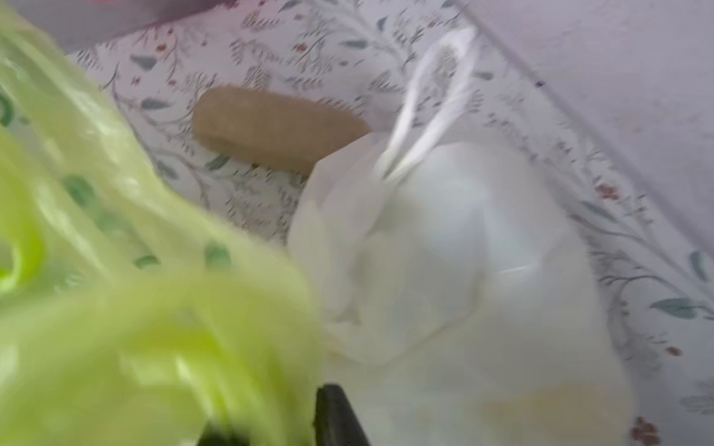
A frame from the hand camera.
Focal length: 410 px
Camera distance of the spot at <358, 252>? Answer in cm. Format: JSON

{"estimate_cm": 22.4}

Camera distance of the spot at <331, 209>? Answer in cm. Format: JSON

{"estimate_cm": 22.6}

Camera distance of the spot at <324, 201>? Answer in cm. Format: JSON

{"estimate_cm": 23.3}

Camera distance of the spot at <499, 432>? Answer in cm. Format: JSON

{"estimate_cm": 23.5}

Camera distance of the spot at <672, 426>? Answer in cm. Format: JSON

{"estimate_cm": 33.0}

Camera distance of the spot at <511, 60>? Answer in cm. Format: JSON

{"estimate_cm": 47.6}

